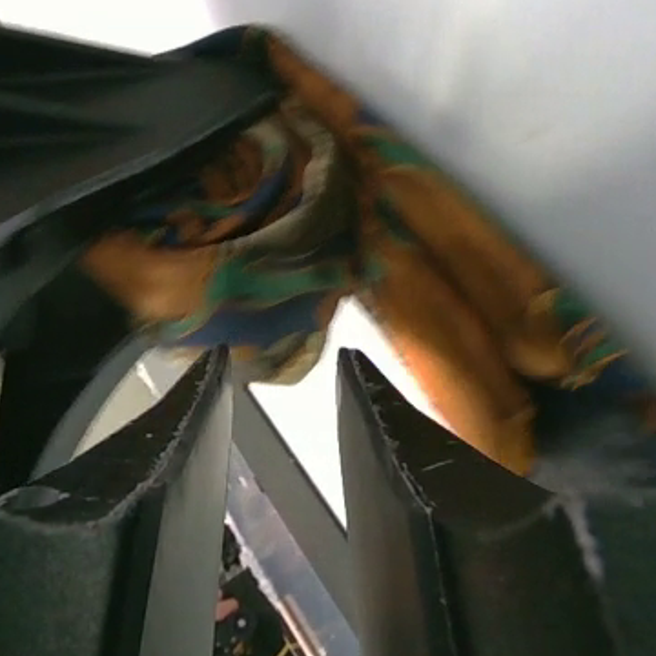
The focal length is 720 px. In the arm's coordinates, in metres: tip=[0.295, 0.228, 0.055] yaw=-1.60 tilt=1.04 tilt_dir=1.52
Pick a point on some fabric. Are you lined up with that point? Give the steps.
Fabric: at (321, 208)
Going straight down, the gripper lands at: (385, 292)
Error right in the picture ≈ -0.018 m
Error up in the picture ≈ 0.013 m
Picture right, in the arm's axes = (cos(yaw), sin(yaw)) = (cos(-1.60), sin(-1.60)) = (-0.029, -1.000)
Picture up, in the arm's axes = (-sin(yaw), cos(yaw)) = (1.000, -0.029)
Move = error right * picture right + error up * picture up = -0.018 * (-0.029, -1.000) + 0.013 * (1.000, -0.029) = (0.014, 0.018) m
New position = tip + move = (0.295, 0.228) + (0.014, 0.018) = (0.309, 0.246) m
Length of the move = sqrt(0.014^2 + 0.018^2) = 0.023 m
Lined up (within 0.02 m)? 0.023 >= 0.02, so no
